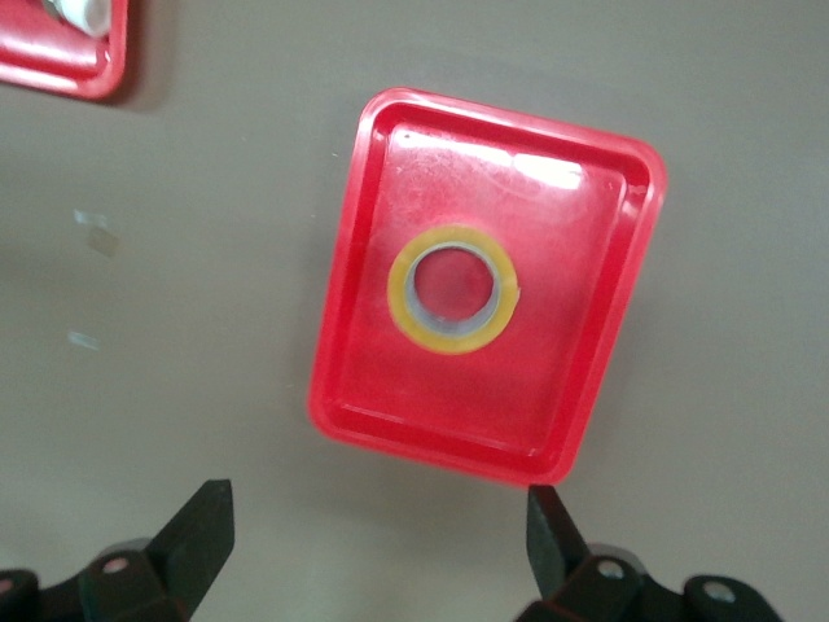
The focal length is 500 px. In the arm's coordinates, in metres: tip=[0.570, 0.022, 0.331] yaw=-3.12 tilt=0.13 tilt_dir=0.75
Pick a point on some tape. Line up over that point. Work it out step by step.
Tape: at (435, 333)
Where the gripper would land: (435, 306)
Error right in the picture ≈ 0.001 m
Error up in the picture ≈ -0.023 m
Picture right, in the arm's axes = (cos(yaw), sin(yaw)) = (cos(-3.12), sin(-3.12)) = (-1.000, -0.022)
Picture up, in the arm's axes = (-sin(yaw), cos(yaw)) = (0.022, -1.000)
Move = error right · picture right + error up · picture up = 0.001 · (-1.000, -0.022) + (-0.023) · (0.022, -1.000) = (-0.002, 0.023) m
Target = tip + move = (0.570, 0.022) + (-0.002, 0.023) = (0.568, 0.045) m
Length of the move = √((-0.002)² + 0.023²) = 0.023 m
Lined up already (within 0.02 m)? 0.023 ≥ 0.02, so no
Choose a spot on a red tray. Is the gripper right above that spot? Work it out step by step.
Red tray: at (473, 200)
Where the gripper would land: (435, 306)
Error right in the picture ≈ 0.035 m
Error up in the picture ≈ 0.099 m
Picture right, in the arm's axes = (cos(yaw), sin(yaw)) = (cos(-3.12), sin(-3.12)) = (-1.000, -0.022)
Picture up, in the arm's axes = (-sin(yaw), cos(yaw)) = (0.022, -1.000)
Move = error right · picture right + error up · picture up = 0.035 · (-1.000, -0.022) + 0.099 · (0.022, -1.000) = (-0.033, -0.100) m
Target = tip + move = (0.570, 0.022) + (-0.033, -0.100) = (0.537, -0.078) m
Length of the move = √((-0.033)² + (-0.100)²) = 0.105 m
Lined up (within 0.02 m)? 0.105 ≥ 0.02, so no
